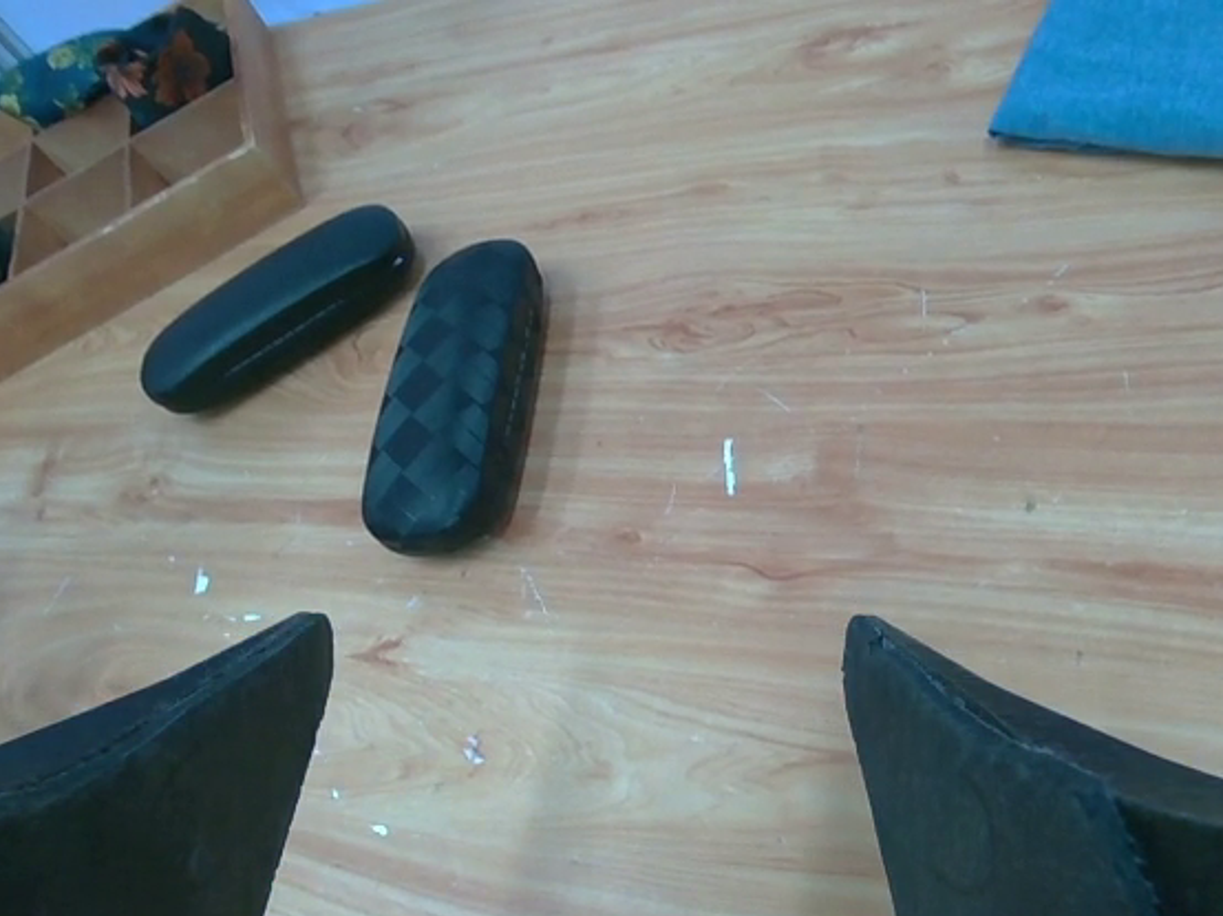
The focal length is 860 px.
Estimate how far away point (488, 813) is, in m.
0.298
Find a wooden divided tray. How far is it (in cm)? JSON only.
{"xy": [157, 219], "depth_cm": 50.9}
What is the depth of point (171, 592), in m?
0.406
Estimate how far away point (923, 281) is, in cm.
34.7
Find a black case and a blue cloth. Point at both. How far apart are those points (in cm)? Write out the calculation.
Black case: at (462, 387), depth ≈ 35.0 cm
Blue cloth: at (1188, 78), depth ≈ 33.0 cm
Gap across the image ≈ 30.9 cm
Depth gap = 35.0 − 33.0 = 2.0 cm
Total distance = √(gap across the image² + depth gap²) = √(30.9² + 2.0²) = 31.0 cm
